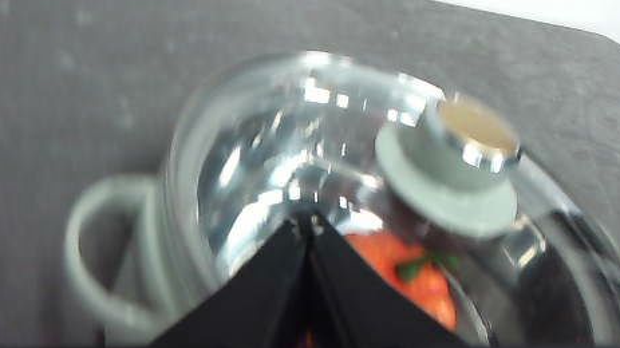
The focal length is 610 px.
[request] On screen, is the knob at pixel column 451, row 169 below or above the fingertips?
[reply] Above.
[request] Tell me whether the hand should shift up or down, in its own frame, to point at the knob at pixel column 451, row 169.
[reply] Down.
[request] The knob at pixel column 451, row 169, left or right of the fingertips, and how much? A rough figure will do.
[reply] 61 mm to the right.
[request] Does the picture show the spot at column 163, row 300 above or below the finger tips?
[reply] Below.
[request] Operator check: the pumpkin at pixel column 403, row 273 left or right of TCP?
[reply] Right.
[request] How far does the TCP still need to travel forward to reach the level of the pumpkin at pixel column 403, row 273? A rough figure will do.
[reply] Around 147 mm.
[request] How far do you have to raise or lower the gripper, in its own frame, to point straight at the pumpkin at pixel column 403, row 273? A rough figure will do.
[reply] 117 mm down.
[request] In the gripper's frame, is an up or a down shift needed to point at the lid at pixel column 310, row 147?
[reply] Down.
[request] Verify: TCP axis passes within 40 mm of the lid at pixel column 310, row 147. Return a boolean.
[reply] False
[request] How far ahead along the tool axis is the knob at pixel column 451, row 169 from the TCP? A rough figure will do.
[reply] Around 114 mm.
